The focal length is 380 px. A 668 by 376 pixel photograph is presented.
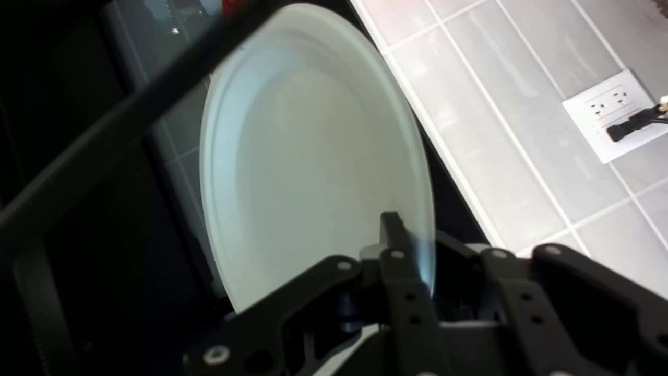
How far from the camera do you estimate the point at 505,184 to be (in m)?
0.622

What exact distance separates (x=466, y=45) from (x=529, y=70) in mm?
112

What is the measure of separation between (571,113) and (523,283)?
63.2 centimetres

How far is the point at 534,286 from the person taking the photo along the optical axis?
0.097 metres

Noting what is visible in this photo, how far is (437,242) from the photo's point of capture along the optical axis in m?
0.137

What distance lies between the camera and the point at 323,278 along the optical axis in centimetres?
11.2

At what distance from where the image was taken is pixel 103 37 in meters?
0.727

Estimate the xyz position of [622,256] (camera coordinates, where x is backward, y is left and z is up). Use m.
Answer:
(-0.579, -0.431, -0.098)

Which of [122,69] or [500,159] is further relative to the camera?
[122,69]

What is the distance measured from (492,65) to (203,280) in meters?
0.601

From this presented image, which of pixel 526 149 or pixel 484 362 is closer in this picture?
pixel 484 362

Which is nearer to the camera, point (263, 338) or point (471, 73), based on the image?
point (263, 338)

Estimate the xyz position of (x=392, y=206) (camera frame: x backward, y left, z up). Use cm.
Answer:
(-17.1, -2.5, -0.7)

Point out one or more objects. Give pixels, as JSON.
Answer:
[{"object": "plate", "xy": [315, 167]}]

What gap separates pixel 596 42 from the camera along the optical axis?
2.061ft

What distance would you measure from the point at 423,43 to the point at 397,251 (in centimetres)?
63.0

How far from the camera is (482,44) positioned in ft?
2.160

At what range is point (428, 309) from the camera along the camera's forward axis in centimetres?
9.2
